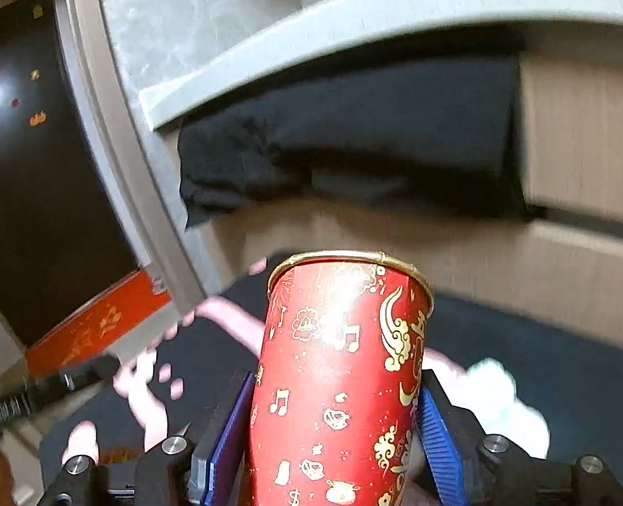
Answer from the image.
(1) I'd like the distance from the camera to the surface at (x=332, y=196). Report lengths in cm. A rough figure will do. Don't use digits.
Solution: Forty centimetres.
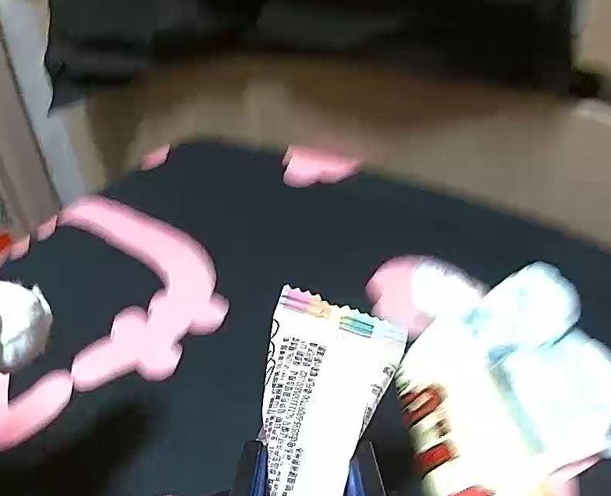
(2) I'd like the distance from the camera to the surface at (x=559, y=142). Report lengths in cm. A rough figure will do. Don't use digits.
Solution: Thirty centimetres.
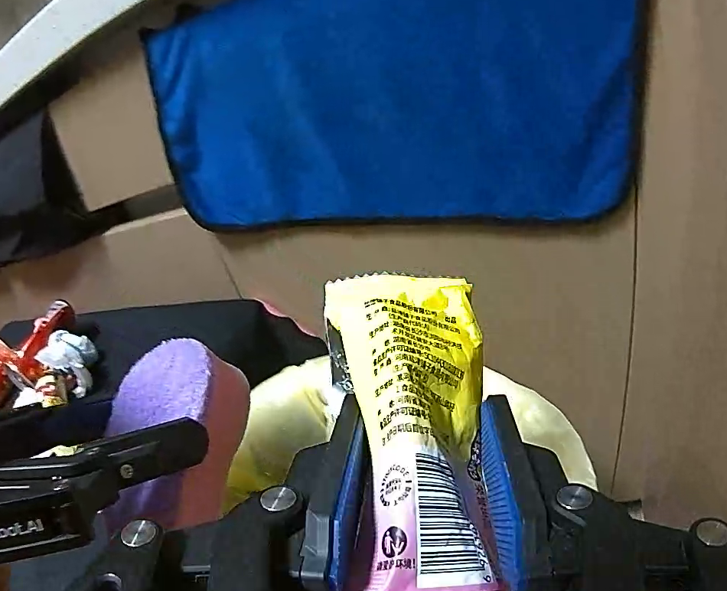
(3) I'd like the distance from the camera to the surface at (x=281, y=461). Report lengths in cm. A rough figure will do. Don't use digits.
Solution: Twenty-nine centimetres.
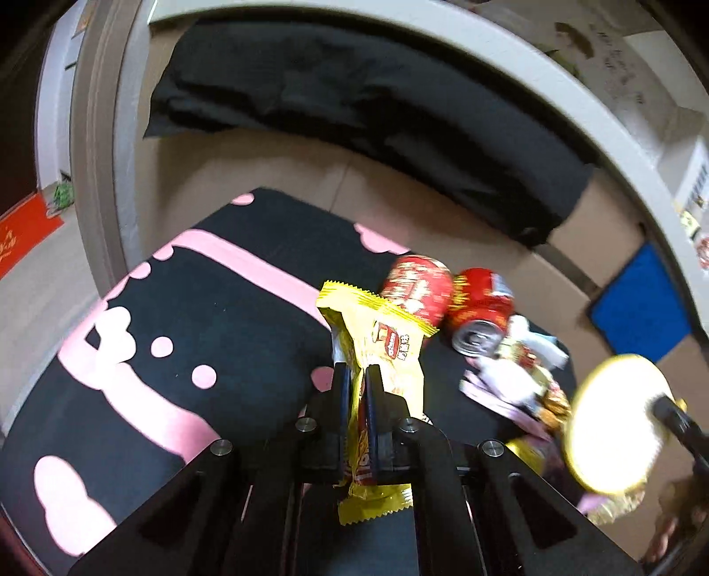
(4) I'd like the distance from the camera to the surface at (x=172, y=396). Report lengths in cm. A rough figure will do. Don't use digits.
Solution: Fifteen centimetres.
